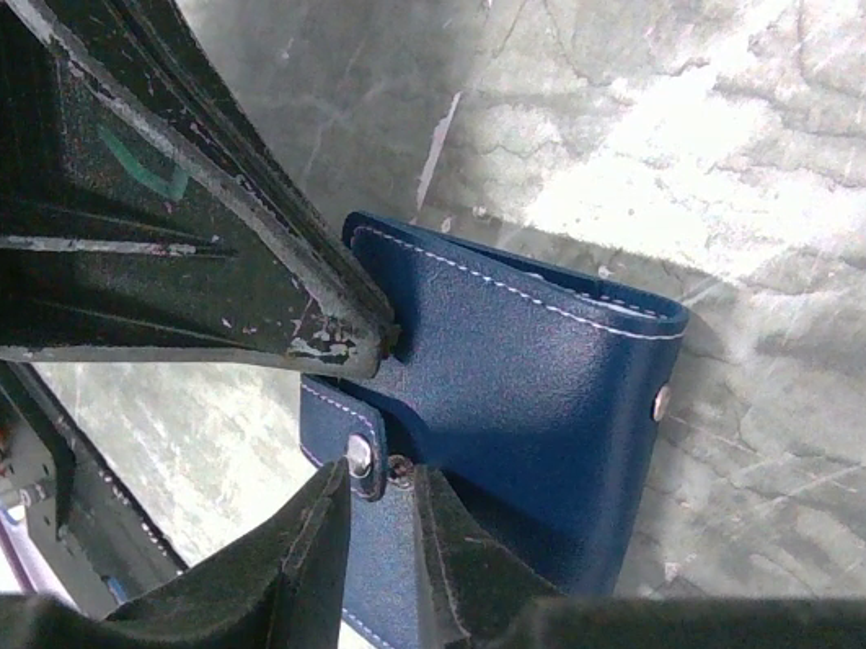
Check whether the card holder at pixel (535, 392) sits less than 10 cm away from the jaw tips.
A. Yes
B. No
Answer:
A
